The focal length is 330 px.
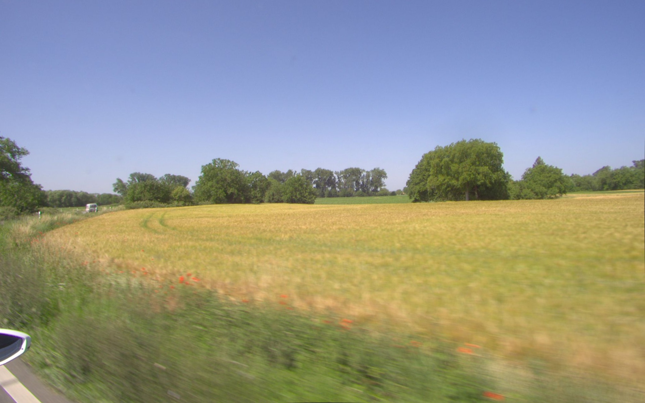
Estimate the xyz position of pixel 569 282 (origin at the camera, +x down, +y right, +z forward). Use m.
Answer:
(1.50, 5.16, 6.90)

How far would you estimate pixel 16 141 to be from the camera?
39906 millimetres

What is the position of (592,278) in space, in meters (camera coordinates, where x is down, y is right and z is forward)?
(1.43, 5.65, 6.92)

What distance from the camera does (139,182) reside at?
78.0 m

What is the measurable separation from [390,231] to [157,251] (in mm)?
11422

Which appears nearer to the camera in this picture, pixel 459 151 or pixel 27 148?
pixel 27 148

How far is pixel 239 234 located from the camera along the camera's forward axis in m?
18.7

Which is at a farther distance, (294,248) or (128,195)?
(128,195)

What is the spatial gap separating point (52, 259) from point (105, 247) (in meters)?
6.61

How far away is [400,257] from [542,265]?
3.54 m

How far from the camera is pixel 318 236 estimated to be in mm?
16243

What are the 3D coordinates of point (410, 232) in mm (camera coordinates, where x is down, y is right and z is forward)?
(1158, 4273, 16152)

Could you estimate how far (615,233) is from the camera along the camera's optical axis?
12631 millimetres

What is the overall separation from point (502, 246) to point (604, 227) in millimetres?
7846

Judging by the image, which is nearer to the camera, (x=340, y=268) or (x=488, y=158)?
(x=340, y=268)

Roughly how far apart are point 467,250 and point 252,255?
7492mm

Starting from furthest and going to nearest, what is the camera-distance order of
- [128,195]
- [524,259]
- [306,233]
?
[128,195] > [306,233] > [524,259]

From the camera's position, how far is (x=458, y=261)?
30.5 feet

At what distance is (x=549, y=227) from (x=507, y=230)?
3.11 meters

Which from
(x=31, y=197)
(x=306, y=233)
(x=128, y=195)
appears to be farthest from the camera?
(x=128, y=195)

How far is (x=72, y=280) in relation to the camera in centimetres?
677

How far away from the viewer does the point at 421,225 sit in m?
19.9

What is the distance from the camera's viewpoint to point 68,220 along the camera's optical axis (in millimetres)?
32274
